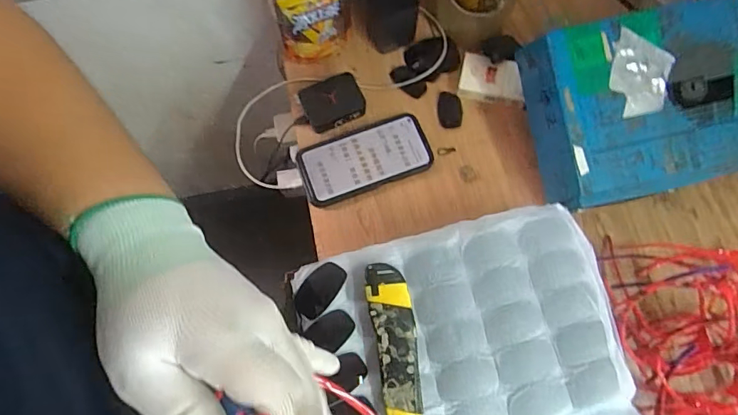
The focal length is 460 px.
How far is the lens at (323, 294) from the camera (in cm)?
44.0
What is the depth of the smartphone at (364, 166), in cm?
58.1
